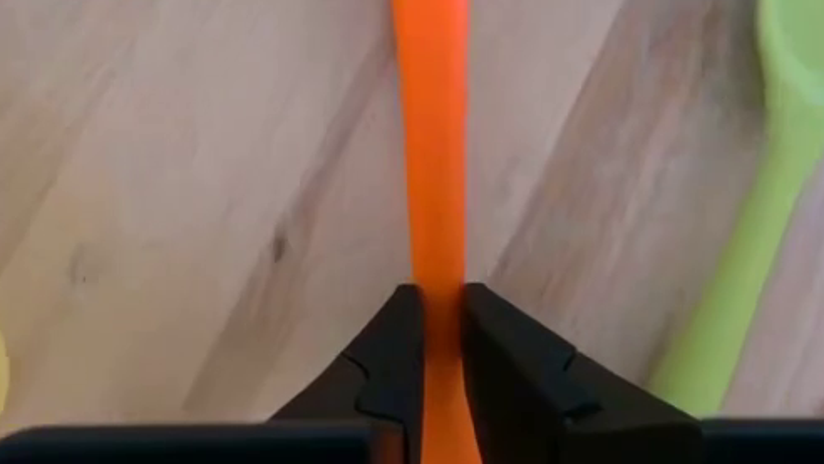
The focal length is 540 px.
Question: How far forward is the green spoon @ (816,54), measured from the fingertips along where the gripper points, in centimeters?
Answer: About 2.4 cm.

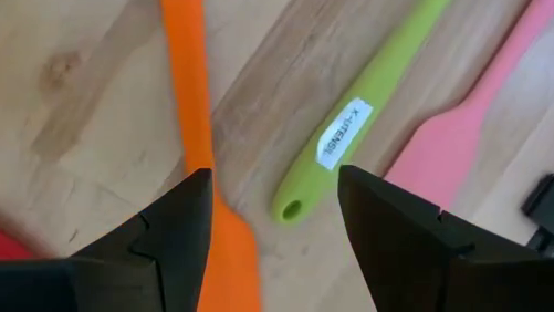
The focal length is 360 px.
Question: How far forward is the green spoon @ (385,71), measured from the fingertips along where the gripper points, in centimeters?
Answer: About 3.9 cm.

